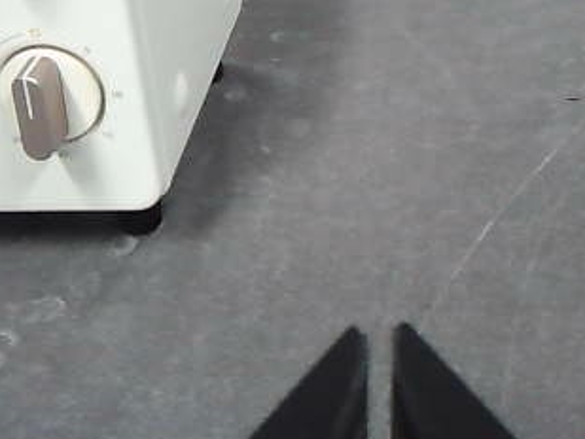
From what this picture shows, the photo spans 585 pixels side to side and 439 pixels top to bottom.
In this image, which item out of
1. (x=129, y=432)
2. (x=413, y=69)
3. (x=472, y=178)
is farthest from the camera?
(x=413, y=69)

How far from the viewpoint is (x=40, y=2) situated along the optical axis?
0.291 metres

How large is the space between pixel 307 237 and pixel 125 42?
11.5 cm

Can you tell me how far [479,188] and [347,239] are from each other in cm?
7.2

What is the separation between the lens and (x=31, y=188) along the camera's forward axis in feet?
1.110

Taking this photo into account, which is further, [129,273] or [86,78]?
[129,273]

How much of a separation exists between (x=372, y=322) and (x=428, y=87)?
195 millimetres

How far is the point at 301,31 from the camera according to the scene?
1.797 ft

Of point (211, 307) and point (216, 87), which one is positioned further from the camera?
point (216, 87)

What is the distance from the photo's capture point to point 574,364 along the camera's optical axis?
0.295 m

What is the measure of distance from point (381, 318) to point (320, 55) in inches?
9.42

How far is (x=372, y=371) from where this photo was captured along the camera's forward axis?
29.9 cm

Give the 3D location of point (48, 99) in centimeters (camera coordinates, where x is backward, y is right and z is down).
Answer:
(-29.8, -8.3, -4.1)

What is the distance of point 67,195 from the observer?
339 mm

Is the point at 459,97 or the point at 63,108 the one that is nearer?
the point at 63,108

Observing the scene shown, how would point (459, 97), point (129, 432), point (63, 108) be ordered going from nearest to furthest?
1. point (129, 432)
2. point (63, 108)
3. point (459, 97)

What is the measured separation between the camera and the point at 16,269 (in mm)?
359

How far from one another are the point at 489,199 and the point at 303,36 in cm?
21.0

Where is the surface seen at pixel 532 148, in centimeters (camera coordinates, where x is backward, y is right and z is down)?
(-41.4, 11.9, -3.5)

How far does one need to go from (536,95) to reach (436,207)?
0.412 feet

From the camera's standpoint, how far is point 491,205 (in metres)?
0.376

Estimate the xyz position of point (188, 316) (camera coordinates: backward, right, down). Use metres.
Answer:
(-0.329, -0.038, 0.036)

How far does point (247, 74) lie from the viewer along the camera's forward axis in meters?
0.498
